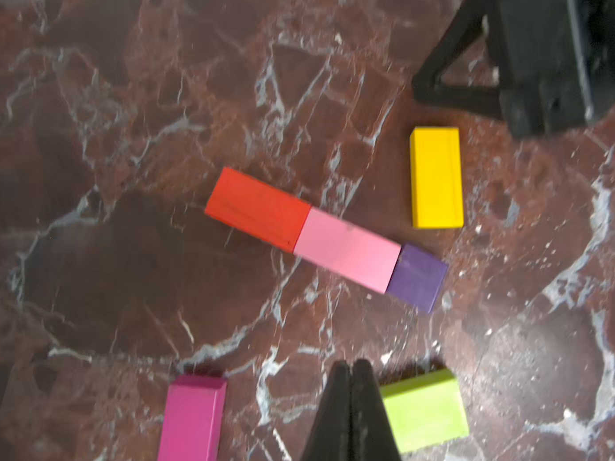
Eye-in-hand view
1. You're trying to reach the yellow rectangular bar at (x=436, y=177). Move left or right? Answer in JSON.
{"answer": "right"}
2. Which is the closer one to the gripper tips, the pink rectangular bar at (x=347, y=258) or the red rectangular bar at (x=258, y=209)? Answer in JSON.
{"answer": "pink rectangular bar"}
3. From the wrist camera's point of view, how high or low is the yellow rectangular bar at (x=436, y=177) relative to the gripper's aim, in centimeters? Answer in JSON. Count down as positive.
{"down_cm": -1.9}
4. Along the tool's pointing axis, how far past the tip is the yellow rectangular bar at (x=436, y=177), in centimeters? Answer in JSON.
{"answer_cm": 11.4}
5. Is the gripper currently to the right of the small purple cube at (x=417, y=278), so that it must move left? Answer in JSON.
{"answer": false}
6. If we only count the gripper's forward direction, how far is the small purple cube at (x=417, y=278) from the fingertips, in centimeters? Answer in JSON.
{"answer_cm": 8.0}
